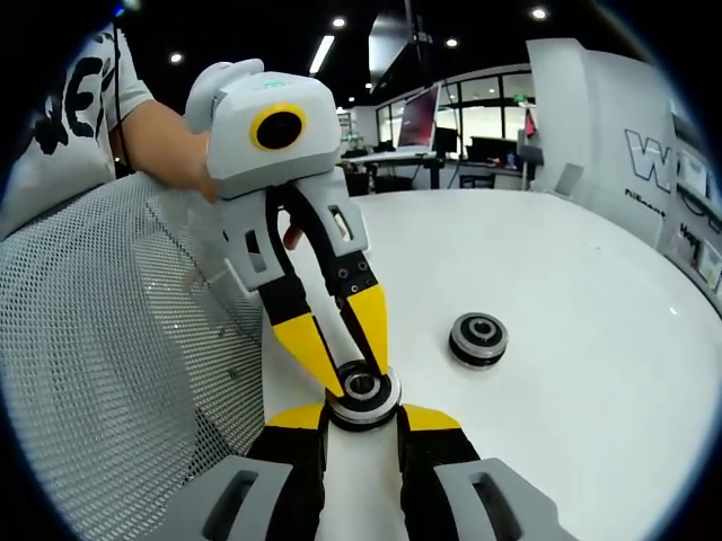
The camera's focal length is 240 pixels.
What distance separates point (397, 294) from the camera? Answer: ~8.7 inches
I'm wondering how far point (537, 277) is from point (377, 441). Answer: ~10.0 inches
Point (537, 277) — depth? Answer: ~9.1 inches
Where along the depth axis is point (295, 374), counting from the camera? Answer: ~5.9 inches
Estimate the distance between the camera and point (322, 216). Answer: ~5.0 inches
What is the depth value of point (350, 420)? Answer: ~4.3 inches
Give the depth of point (377, 441) relative to the camera. Answer: ~4.3 inches
depth of point (428, 134) Answer: ~23.6 inches
